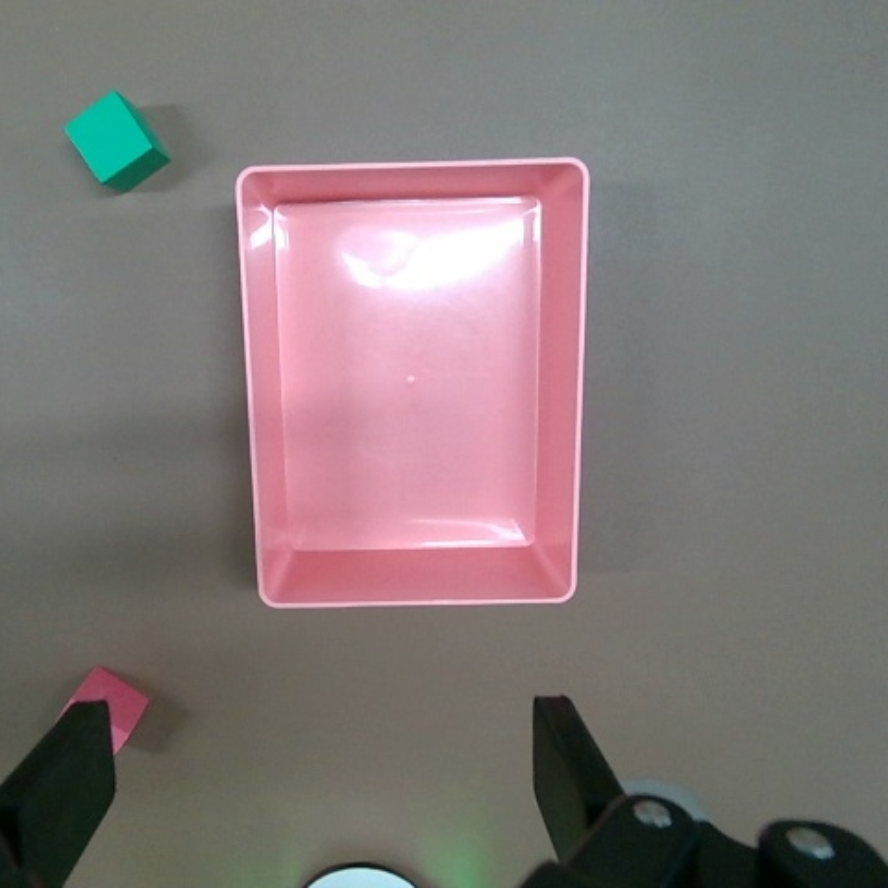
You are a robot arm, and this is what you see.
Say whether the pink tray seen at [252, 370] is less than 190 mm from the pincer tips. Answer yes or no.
No.
